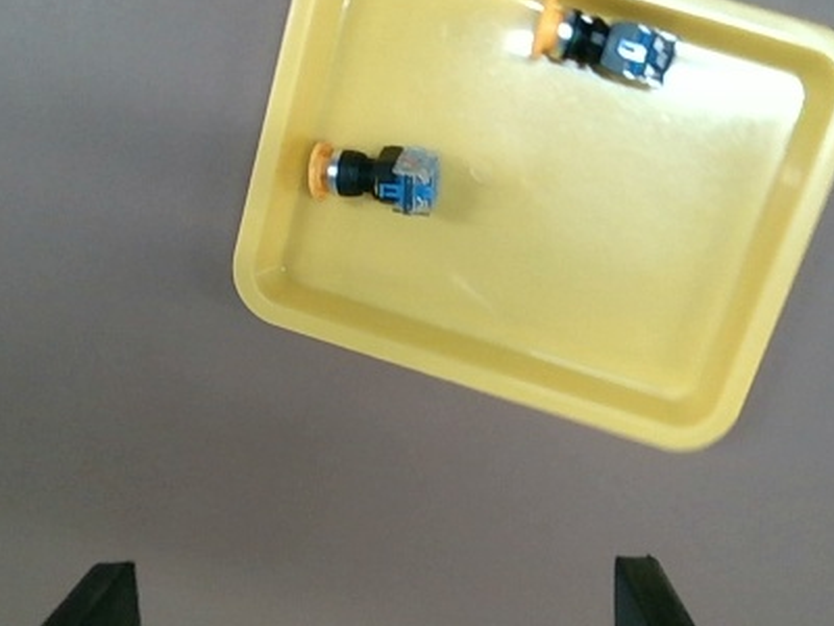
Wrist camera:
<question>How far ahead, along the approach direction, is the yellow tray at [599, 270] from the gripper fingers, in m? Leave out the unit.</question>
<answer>0.354</answer>
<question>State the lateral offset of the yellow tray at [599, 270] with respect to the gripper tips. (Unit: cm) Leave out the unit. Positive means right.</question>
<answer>+12.2</answer>
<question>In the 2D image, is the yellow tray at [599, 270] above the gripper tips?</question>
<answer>yes</answer>
